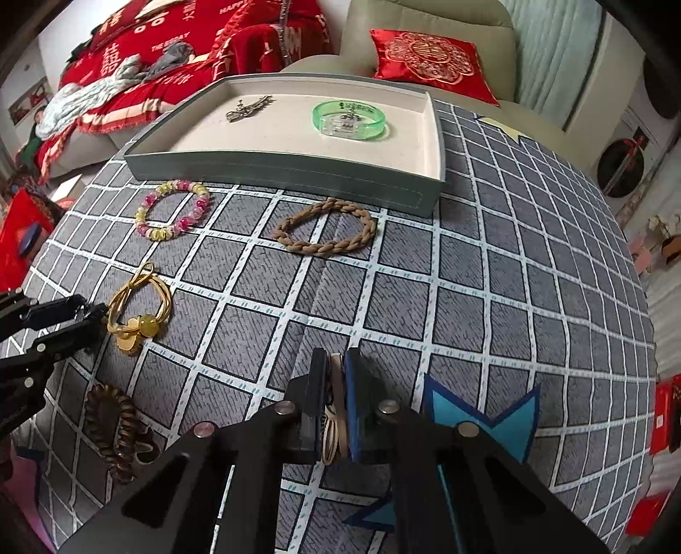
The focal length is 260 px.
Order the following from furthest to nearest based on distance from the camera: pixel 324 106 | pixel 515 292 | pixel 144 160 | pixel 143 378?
pixel 324 106, pixel 144 160, pixel 515 292, pixel 143 378

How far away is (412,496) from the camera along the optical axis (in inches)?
1.61

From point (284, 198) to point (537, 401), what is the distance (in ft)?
0.74

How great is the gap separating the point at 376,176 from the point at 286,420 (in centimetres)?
14.8

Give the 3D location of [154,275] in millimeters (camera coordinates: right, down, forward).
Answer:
(-122, -11, 149)

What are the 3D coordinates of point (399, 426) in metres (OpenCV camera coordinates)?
(0.019, 0.038, 0.065)

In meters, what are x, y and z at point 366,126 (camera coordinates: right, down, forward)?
(0.031, -0.152, 0.208)

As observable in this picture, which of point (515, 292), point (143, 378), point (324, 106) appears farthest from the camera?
point (324, 106)

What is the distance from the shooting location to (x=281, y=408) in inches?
2.88

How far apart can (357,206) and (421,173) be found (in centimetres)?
8.1

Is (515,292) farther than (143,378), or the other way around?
(515,292)

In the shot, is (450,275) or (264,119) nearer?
(450,275)

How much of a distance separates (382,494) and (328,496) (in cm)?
2.7

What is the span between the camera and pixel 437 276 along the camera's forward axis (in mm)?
156

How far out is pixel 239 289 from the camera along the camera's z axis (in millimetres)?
148

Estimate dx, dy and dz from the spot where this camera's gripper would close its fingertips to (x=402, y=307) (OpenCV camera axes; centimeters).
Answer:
(3.8, -2.7, 1.6)

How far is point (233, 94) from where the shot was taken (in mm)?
288

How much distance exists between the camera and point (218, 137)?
0.23m

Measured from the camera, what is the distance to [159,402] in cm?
11.4

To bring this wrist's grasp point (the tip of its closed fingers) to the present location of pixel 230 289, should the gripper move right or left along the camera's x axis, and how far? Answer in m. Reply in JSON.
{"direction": "left", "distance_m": 0.062}

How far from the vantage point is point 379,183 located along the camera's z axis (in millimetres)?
161

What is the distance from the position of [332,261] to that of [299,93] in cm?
28.4

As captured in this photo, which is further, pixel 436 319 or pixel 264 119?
pixel 264 119

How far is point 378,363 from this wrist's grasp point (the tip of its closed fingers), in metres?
0.02

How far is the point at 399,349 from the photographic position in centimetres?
13.4

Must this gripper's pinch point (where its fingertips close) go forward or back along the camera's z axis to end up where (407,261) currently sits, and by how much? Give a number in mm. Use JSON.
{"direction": "forward", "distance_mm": 31}

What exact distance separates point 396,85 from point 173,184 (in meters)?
0.28
